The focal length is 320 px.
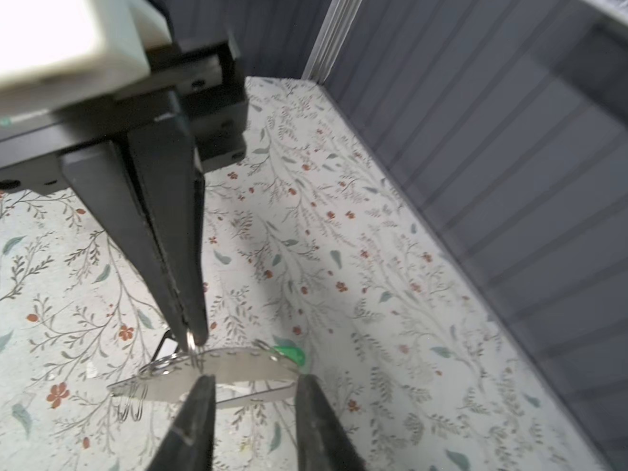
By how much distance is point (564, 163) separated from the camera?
51.0cm

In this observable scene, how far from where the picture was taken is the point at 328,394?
388 millimetres

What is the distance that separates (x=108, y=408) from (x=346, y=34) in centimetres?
83.3

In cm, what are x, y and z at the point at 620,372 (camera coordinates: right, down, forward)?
(38.9, 16.3, 51.2)

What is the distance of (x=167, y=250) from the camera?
111mm

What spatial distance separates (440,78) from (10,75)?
0.691 m

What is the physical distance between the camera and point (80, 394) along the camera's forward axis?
0.276m

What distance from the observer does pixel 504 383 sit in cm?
51.4

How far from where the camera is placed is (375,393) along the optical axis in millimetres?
417

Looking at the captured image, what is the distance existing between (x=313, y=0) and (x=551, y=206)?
1.967ft

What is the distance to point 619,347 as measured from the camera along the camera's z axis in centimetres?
50.6

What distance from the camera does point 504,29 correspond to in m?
0.531

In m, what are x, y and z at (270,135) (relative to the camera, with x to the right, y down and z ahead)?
(-0.090, -0.186, 0.616)

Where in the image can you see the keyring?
(237, 371)

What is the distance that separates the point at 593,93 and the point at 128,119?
0.577 m

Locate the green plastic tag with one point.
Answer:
[289, 354]

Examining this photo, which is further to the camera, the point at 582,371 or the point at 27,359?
the point at 582,371

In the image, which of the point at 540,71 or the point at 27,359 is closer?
the point at 27,359

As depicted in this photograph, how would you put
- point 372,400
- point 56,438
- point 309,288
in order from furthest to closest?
point 309,288, point 372,400, point 56,438
